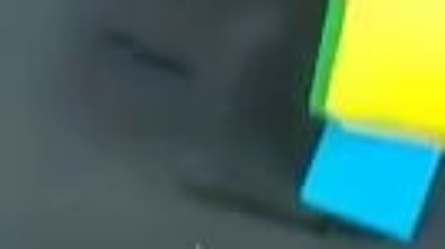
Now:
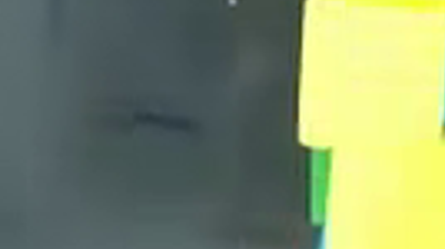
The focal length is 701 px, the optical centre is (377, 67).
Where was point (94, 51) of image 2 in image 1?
out of view
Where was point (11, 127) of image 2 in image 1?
out of view
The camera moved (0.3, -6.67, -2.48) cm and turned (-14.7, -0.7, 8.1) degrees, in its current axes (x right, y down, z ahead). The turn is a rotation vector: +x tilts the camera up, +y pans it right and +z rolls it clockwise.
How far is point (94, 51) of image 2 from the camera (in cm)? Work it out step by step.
In image 1: out of view, so can't triangulate
Depth ≈ 24.4 cm
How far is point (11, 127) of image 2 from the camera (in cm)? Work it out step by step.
In image 1: out of view, so can't triangulate
Depth ≈ 25.0 cm
